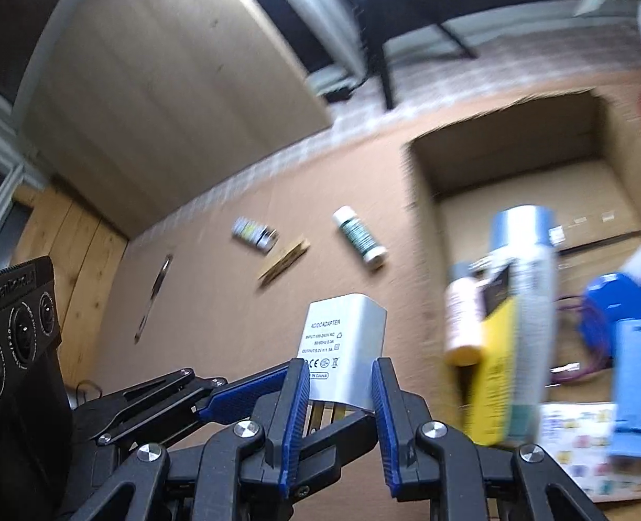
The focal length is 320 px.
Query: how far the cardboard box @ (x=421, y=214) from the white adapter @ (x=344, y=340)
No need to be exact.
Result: 11cm
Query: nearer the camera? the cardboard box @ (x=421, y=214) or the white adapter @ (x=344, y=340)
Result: The white adapter
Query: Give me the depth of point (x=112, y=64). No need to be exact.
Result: 35cm
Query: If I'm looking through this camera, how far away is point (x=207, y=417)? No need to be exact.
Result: 13cm
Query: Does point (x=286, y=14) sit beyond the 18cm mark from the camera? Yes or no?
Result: Yes
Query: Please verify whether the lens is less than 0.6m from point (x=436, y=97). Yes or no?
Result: Yes
